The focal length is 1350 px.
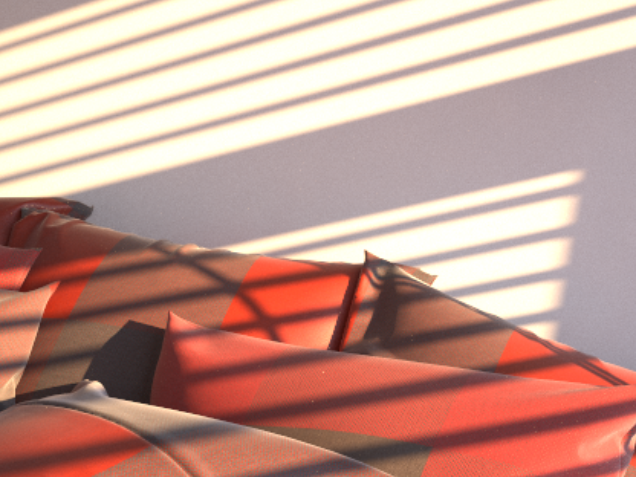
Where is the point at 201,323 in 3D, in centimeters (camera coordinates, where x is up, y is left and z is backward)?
(-13, 18, -213)

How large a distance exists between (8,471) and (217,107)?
1128 mm

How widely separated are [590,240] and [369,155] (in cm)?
42

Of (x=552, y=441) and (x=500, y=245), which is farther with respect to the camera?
(x=500, y=245)

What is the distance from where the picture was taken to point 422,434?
67.5 inches

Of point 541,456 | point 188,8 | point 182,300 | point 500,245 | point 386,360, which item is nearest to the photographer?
point 541,456

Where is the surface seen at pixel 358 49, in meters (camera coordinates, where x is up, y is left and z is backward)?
(0.34, -0.07, -2.42)

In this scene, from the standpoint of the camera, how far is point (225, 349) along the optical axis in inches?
77.4

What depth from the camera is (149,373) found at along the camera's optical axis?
2077 millimetres

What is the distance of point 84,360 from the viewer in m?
2.11

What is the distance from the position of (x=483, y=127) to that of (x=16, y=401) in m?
0.91

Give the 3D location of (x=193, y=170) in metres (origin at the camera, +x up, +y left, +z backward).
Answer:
(0.13, 0.24, -2.54)

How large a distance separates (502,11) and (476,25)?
49 mm

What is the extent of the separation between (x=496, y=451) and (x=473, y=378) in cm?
14

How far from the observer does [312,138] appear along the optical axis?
245 centimetres

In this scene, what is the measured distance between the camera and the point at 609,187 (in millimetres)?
2254

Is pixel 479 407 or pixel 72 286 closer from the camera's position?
pixel 479 407

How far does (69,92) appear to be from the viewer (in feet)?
8.68

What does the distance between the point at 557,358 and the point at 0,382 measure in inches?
32.7

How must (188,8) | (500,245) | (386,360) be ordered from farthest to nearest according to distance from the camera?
(188,8) → (500,245) → (386,360)

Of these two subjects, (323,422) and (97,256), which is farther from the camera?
(97,256)

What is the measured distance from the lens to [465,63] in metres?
2.35

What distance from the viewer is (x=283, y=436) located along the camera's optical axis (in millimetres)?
1653
